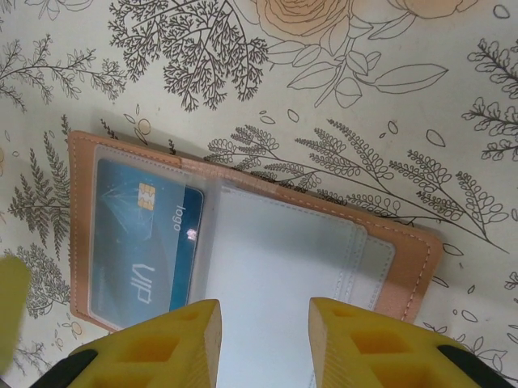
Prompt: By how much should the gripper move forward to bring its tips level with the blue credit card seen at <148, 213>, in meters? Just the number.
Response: 0.055

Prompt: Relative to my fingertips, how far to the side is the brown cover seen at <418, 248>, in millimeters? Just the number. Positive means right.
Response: 52

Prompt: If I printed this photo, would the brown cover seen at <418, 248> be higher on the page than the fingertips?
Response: yes

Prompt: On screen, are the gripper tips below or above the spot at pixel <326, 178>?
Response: below

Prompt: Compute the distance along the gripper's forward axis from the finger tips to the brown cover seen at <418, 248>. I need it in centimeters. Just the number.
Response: 1.9

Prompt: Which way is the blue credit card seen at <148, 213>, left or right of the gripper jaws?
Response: left

